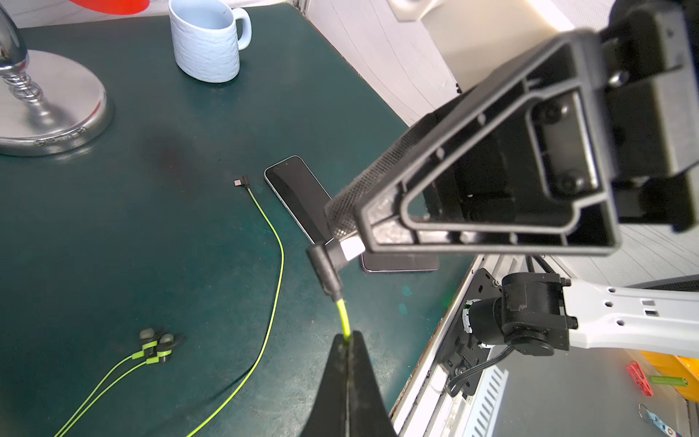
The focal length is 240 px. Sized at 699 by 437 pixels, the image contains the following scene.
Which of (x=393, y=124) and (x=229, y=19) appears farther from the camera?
(x=393, y=124)

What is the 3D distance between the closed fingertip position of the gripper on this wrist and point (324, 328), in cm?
25.4

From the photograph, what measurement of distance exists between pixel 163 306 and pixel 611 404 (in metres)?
0.751

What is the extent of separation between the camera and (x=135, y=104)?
364mm

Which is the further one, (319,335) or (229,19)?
(229,19)

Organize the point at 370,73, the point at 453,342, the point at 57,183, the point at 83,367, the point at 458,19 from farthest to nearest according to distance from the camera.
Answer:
the point at 370,73 > the point at 453,342 > the point at 57,183 > the point at 83,367 > the point at 458,19

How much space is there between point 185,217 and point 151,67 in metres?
0.261

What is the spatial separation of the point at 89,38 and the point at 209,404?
20.73 inches

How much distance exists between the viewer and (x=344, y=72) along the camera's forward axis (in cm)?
58.4

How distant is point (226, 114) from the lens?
0.414 meters

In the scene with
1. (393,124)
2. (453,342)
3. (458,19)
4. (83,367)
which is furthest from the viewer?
(393,124)

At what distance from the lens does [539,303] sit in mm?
302

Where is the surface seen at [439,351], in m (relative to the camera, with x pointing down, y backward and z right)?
(0.198, -0.370, 0.142)

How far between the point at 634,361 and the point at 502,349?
0.365 metres

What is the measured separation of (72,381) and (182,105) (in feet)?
1.140

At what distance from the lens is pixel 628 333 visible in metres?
0.261

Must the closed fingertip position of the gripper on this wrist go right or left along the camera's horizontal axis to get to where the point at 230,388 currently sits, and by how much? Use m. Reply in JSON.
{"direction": "left", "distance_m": 0.126}

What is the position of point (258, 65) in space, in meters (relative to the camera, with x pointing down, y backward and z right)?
(-0.272, -0.490, -0.174)

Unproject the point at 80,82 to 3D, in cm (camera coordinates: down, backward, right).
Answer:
(-16.0, -32.6, -35.4)

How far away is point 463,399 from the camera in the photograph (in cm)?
35.2

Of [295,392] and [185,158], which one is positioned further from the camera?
[185,158]

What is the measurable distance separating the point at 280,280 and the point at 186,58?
367mm

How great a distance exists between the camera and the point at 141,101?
0.370 m

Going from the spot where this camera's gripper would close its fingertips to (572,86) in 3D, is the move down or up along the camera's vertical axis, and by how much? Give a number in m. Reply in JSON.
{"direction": "up", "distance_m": 0.086}

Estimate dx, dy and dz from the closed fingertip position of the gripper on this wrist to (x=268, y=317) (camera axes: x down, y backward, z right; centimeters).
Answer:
(7.5, -21.5, -9.8)

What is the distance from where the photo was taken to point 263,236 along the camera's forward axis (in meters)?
0.351

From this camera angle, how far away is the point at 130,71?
1.258ft
